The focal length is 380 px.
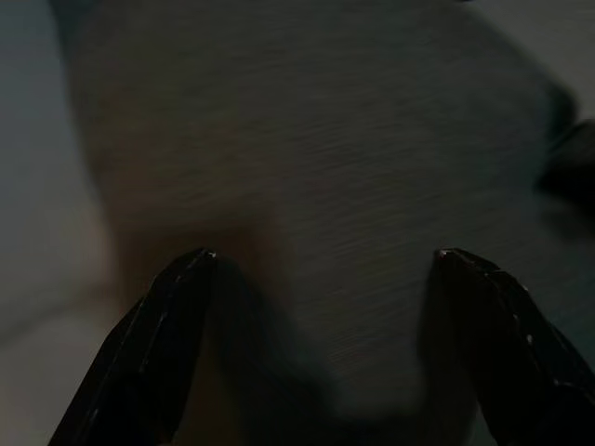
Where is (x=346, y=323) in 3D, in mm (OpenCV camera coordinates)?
(13, 30, 111)

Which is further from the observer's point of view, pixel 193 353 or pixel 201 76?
pixel 201 76

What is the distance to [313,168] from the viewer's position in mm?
116

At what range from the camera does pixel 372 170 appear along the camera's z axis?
0.12 metres

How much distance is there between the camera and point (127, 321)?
0.253 feet

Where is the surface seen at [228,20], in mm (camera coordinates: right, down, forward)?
(-27, -76, 142)

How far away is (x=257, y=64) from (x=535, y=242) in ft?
0.35

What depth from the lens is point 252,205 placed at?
11.4 cm

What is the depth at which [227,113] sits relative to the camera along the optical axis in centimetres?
12.2

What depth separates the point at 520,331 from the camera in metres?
0.07

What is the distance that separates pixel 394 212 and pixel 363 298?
0.091 feet

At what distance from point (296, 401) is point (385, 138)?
0.08 m

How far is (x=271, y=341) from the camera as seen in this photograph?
10.9 centimetres

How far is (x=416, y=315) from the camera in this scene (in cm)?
11.2

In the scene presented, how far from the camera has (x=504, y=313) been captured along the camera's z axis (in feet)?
0.26

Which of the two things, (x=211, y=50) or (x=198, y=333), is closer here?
(x=198, y=333)

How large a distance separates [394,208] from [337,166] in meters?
0.02

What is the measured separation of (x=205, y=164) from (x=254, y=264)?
35mm

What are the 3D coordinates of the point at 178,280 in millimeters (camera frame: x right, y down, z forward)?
(-28, 14, 88)

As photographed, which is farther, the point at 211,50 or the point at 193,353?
the point at 211,50

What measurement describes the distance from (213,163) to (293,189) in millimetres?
26
